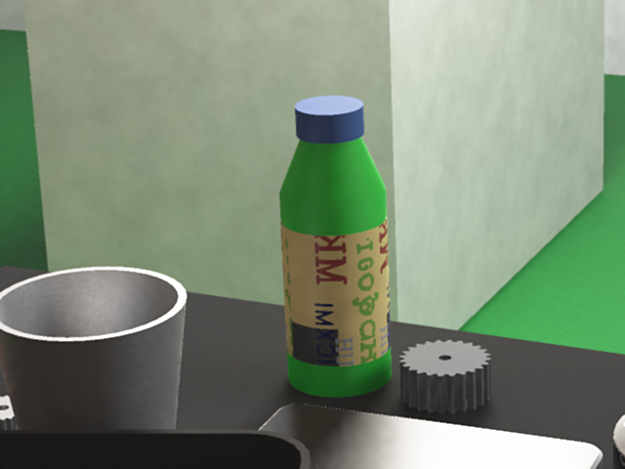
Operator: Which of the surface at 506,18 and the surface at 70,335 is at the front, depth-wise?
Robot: The surface at 70,335
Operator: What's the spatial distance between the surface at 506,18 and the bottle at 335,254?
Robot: Approx. 1.76 m
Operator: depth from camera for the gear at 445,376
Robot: Approx. 0.85 m
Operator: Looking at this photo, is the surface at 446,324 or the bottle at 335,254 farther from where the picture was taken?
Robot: The surface at 446,324
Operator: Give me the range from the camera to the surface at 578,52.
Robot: Approx. 2.87 m
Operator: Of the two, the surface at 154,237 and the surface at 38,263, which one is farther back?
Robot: The surface at 38,263
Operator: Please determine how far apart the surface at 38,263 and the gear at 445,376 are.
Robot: Approx. 2.06 m
